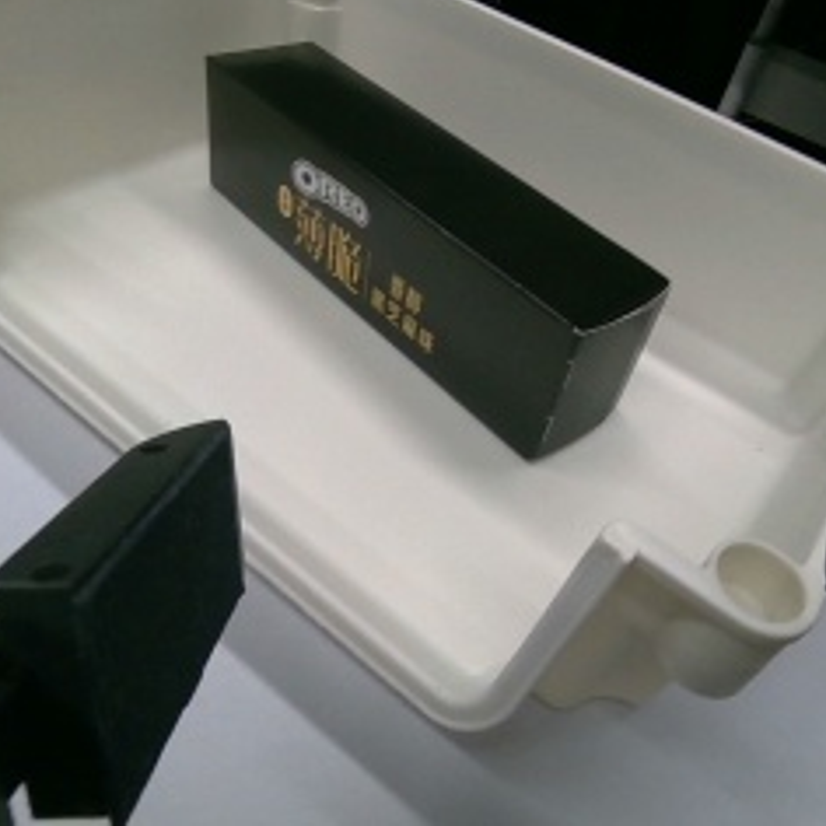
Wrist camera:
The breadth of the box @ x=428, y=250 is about 6.9 centimetres.
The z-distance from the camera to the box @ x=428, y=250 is 23.5 centimetres.
